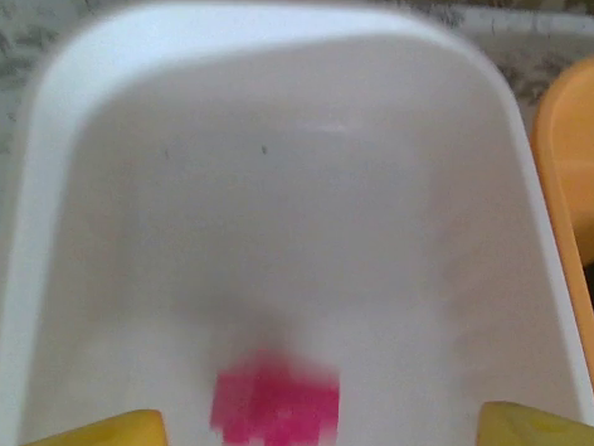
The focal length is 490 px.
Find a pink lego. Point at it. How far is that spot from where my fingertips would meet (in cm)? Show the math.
Where the fingertips would meet: at (322, 431), depth ≈ 9.4 cm
Pink lego: at (273, 401), depth ≈ 17.7 cm
Forward = object depth − fingertip depth = 17.7 − 9.4 = 8.3 cm
Right of the fingertips ≈ -1.6 cm
Down from the fingertips ≈ 2.0 cm
Distance = √(forward² + right² + down²) = √(8.3² + (-1.6)² + 2.0²) = 8.7 cm
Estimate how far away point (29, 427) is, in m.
0.140
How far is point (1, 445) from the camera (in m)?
0.124
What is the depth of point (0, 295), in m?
0.130
